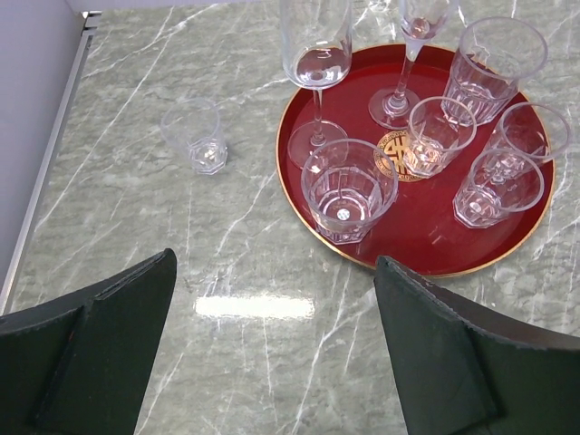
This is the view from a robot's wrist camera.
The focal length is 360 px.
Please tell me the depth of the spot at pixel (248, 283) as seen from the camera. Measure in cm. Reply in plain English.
Measured from the camera, the spot at pixel (248, 283) is 37.7cm away.
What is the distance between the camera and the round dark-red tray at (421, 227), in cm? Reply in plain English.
Measured from the camera, the round dark-red tray at (421, 227) is 38.2cm away.
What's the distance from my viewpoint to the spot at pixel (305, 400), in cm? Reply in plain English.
Along the camera's viewing axis, the spot at pixel (305, 400) is 33.3cm out.
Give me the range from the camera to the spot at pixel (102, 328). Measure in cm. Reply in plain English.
The range from the camera to the spot at pixel (102, 328) is 9.3cm.
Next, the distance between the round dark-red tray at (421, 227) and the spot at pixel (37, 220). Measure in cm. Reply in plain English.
The vector from the round dark-red tray at (421, 227) to the spot at pixel (37, 220) has a length of 45.5cm.
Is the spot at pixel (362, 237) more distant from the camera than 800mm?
No.
